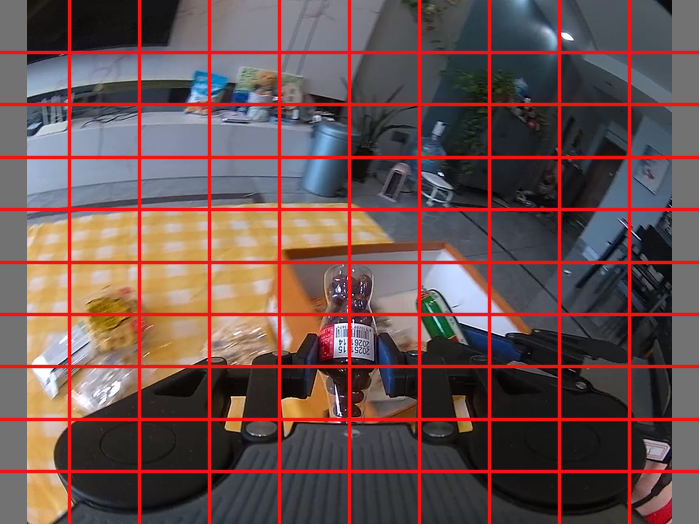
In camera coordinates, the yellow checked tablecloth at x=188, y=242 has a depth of 0.44 meters.
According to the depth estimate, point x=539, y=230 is 2.79 meters from the camera.
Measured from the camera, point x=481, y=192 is 2.87 meters away.
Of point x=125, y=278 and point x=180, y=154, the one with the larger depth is point x=180, y=154.
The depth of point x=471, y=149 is 2.29 meters.
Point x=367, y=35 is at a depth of 1.46 meters.
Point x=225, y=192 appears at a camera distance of 1.37 meters.
